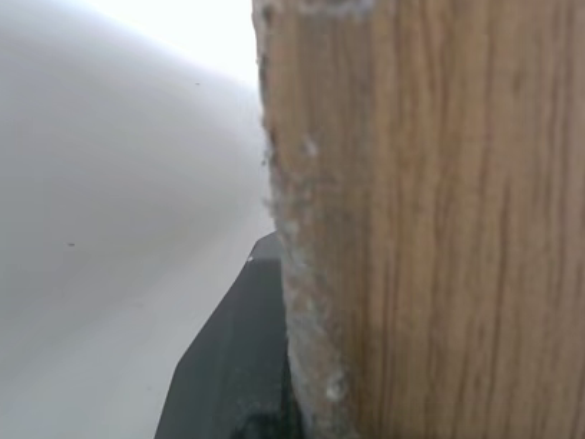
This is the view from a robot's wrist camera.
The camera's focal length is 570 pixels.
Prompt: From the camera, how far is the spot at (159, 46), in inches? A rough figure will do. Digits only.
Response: 7

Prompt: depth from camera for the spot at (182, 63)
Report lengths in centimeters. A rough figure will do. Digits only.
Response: 18

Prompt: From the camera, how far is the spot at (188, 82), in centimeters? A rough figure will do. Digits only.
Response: 18

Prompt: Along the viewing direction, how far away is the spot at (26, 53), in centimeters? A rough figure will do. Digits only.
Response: 14

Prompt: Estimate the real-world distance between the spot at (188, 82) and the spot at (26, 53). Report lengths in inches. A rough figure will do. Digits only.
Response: 2

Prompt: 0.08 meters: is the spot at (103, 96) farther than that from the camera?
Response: Yes.

